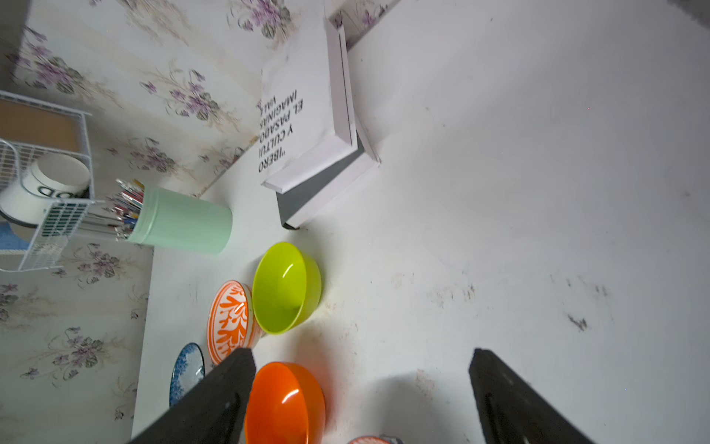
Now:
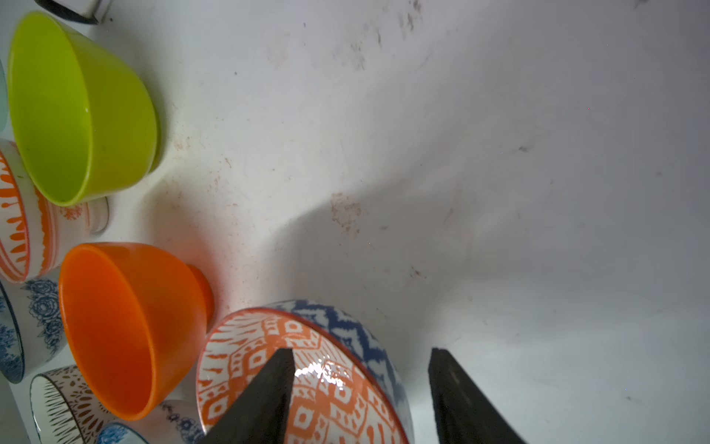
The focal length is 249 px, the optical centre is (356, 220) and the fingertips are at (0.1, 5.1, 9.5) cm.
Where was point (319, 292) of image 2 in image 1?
[402, 432]
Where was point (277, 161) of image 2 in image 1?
[386, 337]
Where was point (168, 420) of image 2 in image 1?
out of view
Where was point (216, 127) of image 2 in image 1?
[353, 305]
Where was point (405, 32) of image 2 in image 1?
[466, 298]
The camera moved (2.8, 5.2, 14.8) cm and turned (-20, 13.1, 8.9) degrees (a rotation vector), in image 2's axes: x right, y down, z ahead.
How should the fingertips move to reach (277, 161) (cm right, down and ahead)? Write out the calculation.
Same point in image 1: (386, 337)
Lens distortion: small, but non-square pixels can throw off triangulation
Depth by eye ≈ 15.8 cm
Right of the camera ≈ -5.0 cm
Down from the camera ≈ -3.5 cm
Offset = (right, down, depth) − fingertips = (-5.0, -3.5, 15.8) − (0.1, 5.1, 9.5) = (-5.1, -8.6, 6.3) cm
Between the fingers? no
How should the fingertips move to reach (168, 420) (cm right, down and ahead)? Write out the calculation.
Same point in image 1: out of view, so can't triangulate
Depth by eye ≈ 17.4 cm
Right of the camera ≈ -13.2 cm
Down from the camera ≈ 13.0 cm
Offset = (right, down, depth) − fingertips = (-13.2, 13.0, 17.4) − (0.1, 5.1, 9.5) = (-13.3, 7.9, 7.9) cm
Between the fingers? no
